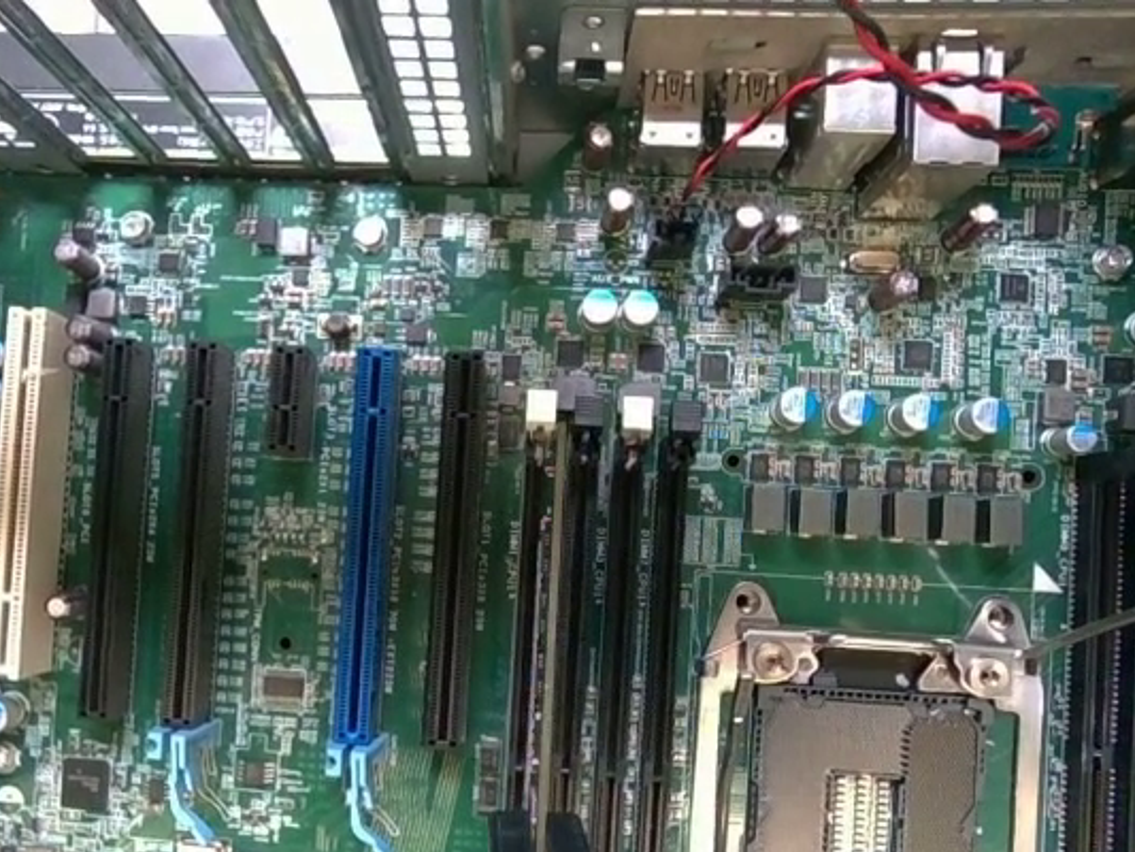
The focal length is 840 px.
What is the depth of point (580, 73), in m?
0.18
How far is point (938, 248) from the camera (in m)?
0.19
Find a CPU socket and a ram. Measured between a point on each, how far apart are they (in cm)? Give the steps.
CPU socket: pixel (863, 801), depth ≈ 19.0 cm
Ram: pixel (537, 735), depth ≈ 19.5 cm
Difference across the image ≈ 7.5 cm
Depth difference = 19.5 - 19.0 = 0.5 cm
Distance = √(difference across the image² + depth difference²) = √(7.5² + 0.5²) = 7.5 cm
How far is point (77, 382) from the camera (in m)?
0.21
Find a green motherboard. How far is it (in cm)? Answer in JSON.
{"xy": [280, 620], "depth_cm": 20.3}
